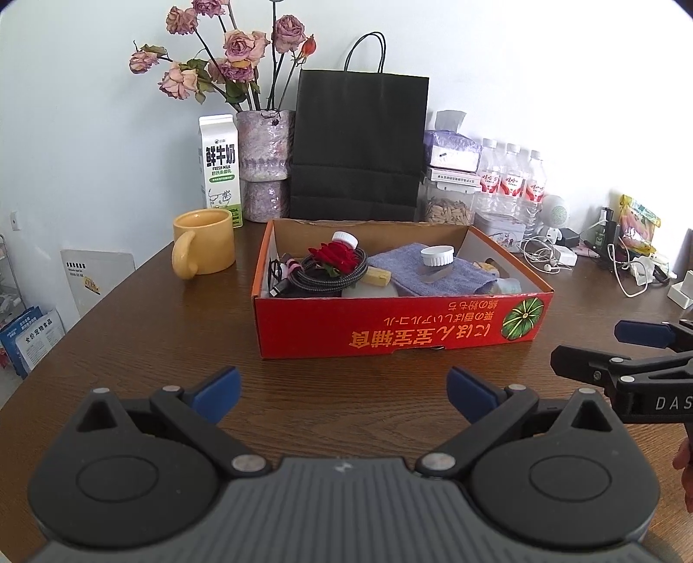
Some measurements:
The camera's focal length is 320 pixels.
The length of the red flower at (335, 255) is what? No need to be exact. Tell me briefly. Maybe 44 mm.
What's the distance to the red flower at (335, 255) from the camera position? No need to be exact. Answer in a sentence. It's 346 mm away.
Check which of the yellow mug and the cardboard box at (309, 327) is farther from the camera. Tell me briefly. The yellow mug, I'd say.
